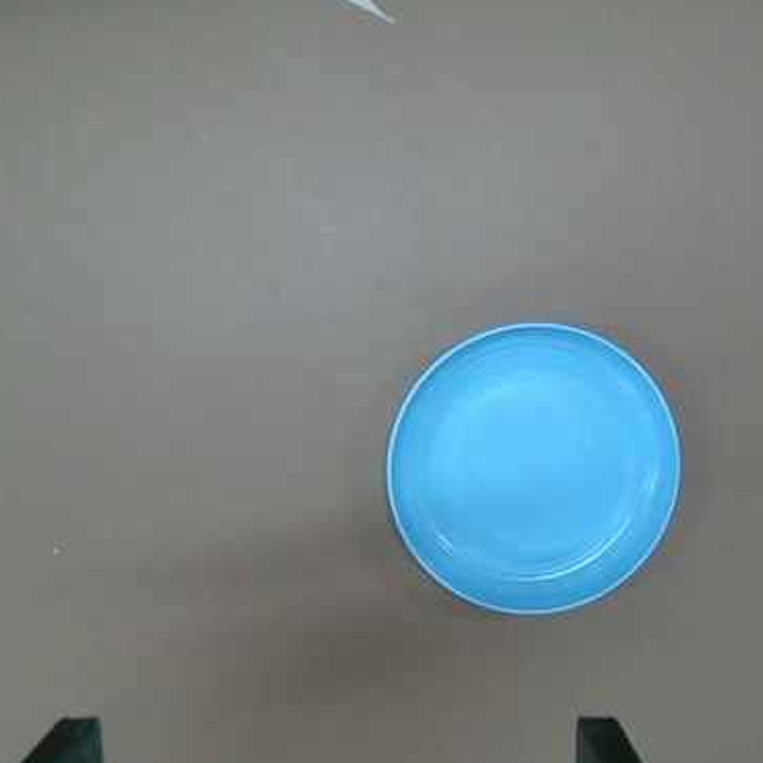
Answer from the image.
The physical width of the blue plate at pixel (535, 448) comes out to 7.7 inches.
